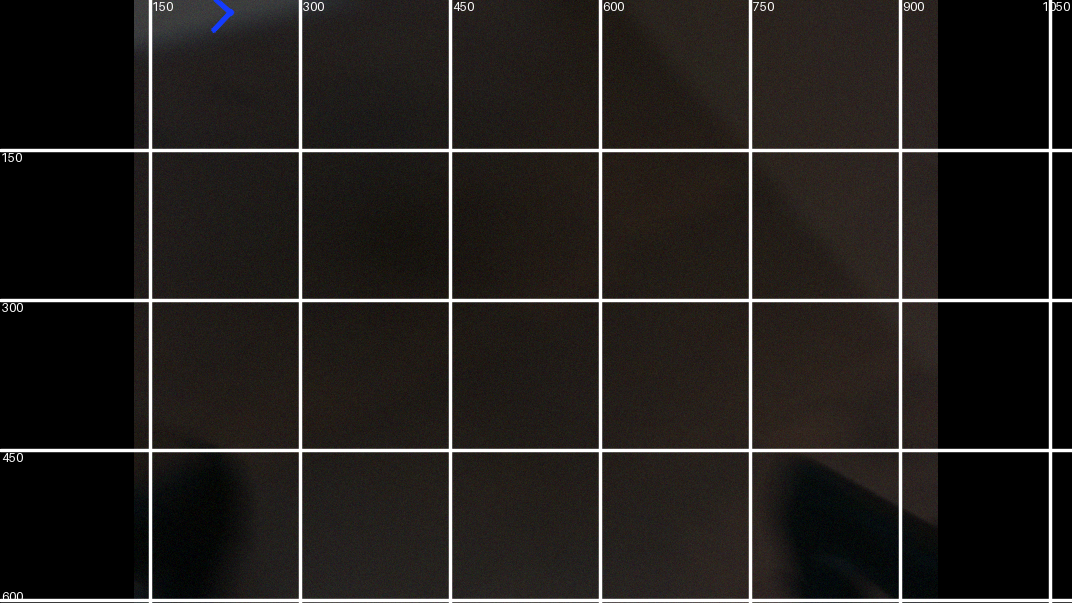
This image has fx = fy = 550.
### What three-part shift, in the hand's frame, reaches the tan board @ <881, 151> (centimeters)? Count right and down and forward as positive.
[27.9, -0.4, 34.5]

